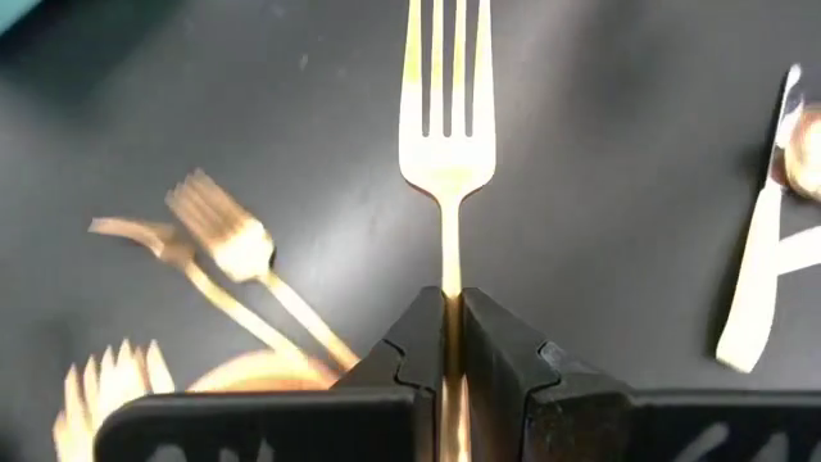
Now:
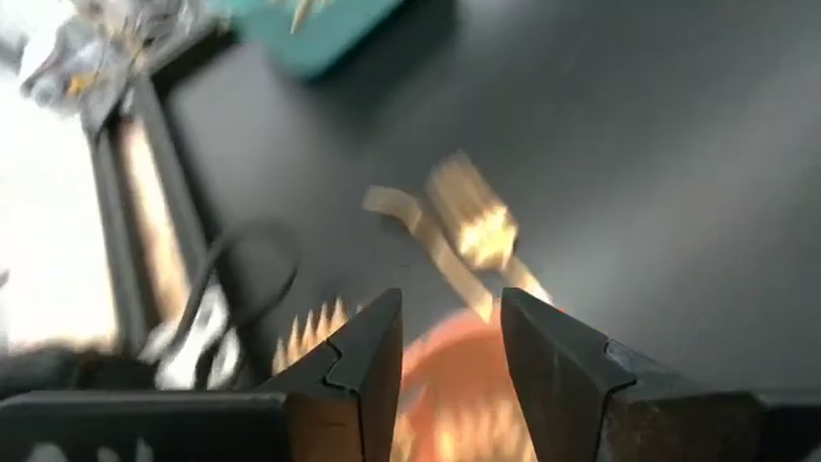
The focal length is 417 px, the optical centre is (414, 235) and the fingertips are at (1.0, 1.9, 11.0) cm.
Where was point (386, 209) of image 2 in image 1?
[121, 232]
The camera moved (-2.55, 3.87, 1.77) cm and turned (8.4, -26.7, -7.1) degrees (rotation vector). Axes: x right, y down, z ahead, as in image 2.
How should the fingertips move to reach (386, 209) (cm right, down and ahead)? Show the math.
Same point in image 1: (121, 232)
Lens distortion: small
With the camera's turn undone = (121, 232) rotated by (-8.4, 26.7, 7.1) degrees = (350, 270)
Parallax in y = 270 - 209 = 61 px
Pixels from centre = 270 - 235 = 35 px
Depth = (focal length · move down - pixels from centre · move ahead) / parallax = (417 · 3.87 - 35 · 1.77) / 61 = (1613.79 - 61.95) / 61 = 1551.84 / 61 = 25.4 cm
Right of the camera = (x - centre x) · depth / focal length = (386 - 414) · 25.4 / 417 = -1.7 cm
Down from the camera = (y - centre y) · depth / focal length = (209 - 235) · 25.4 / 417 = -1.6 cm
Offset = (right, down, depth) - fingertips = (-1.7, -1.6, 25.4) - (1.0, 1.9, 11.0) = (-2.7, -3.5, 14.4) cm
Between the fingers? no
